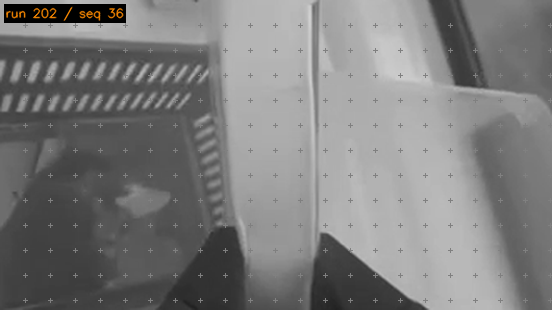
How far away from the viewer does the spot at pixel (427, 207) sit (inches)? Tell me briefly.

About 16.0 inches.

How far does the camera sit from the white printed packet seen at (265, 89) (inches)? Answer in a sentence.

The depth is 3.6 inches.

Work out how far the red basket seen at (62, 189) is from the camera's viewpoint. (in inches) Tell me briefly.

Around 9.8 inches.

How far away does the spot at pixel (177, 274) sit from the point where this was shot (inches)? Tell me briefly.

Roughly 10.6 inches.

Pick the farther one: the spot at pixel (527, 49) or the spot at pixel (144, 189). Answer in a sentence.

The spot at pixel (527, 49) is deeper.

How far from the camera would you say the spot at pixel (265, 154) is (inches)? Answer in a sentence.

It's 3.7 inches away.

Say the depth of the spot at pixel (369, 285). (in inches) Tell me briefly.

About 3.2 inches from the camera.

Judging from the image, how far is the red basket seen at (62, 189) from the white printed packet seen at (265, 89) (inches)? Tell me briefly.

Straight line: 7.4 inches.

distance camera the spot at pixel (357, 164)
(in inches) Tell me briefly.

Estimated at 14.8 inches.

